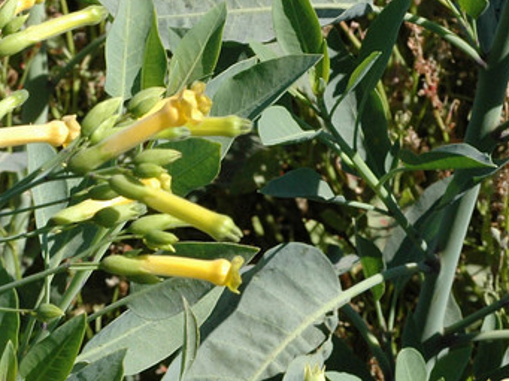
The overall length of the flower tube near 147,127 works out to 4 cm.
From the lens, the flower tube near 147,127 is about 40 cm away.
